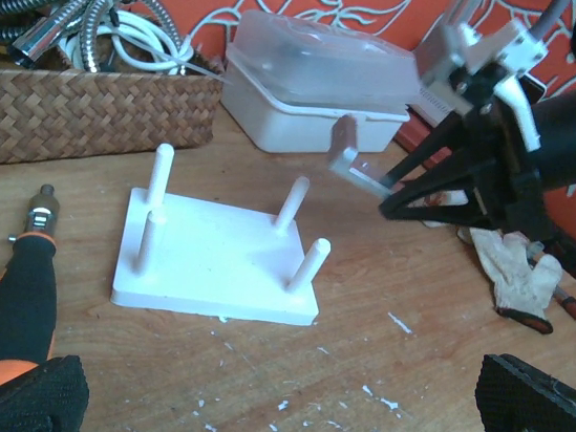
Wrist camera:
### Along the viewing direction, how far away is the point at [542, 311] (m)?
Estimated at 0.484 m.

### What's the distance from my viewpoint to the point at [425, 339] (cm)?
I'd say 37.8 cm.

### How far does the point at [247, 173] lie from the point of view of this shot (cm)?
That's 47.9 cm.

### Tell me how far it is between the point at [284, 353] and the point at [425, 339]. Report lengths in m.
Around 0.149 m.

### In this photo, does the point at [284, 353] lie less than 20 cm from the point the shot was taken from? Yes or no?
no

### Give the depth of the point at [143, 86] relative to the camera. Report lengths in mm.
Around 372 mm.

